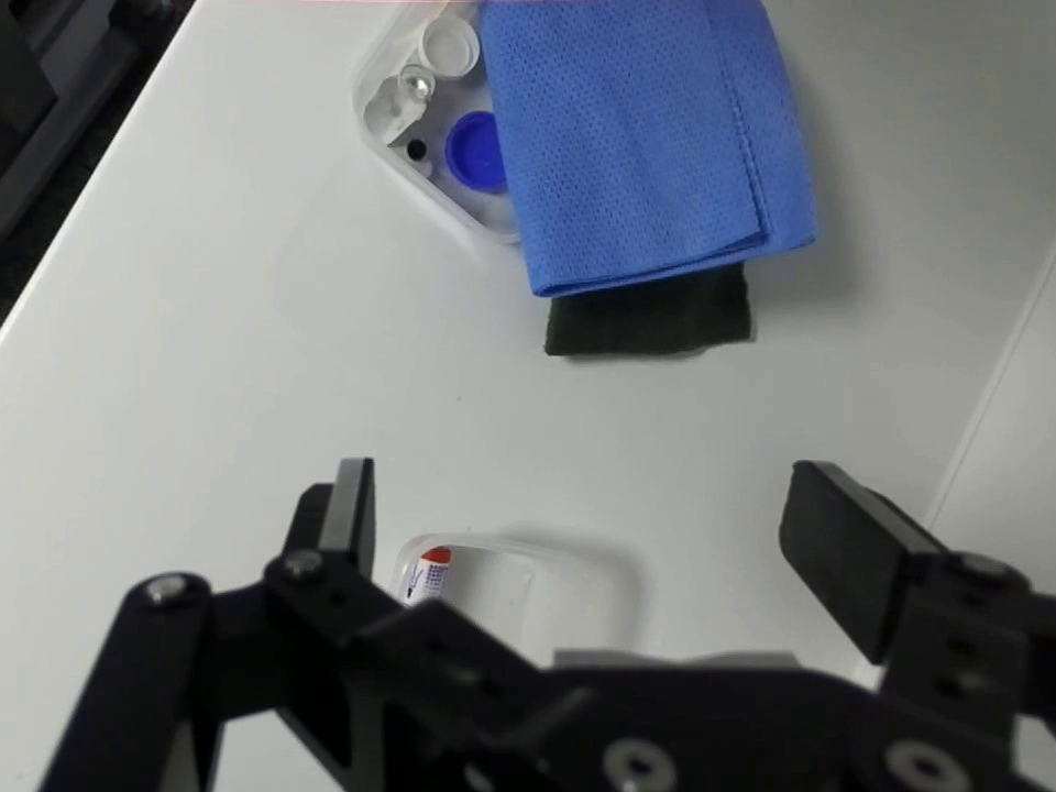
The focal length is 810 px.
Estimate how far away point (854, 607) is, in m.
0.141
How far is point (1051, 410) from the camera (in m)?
0.528
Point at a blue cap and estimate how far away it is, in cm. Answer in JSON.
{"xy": [474, 153], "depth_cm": 41.3}
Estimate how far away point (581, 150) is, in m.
0.371
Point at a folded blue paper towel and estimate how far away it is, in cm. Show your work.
Position in the image: (647, 144)
Endpoints: (500, 152), (795, 102)
Span in pixels = √((795 − 500)² + (152 − 102)²) = 299 px
Actual span ≈ 13.2 cm
Distance from the camera = focal length × actual span / span in pixels = 810 × 13.2 / 299 = 35.8 cm
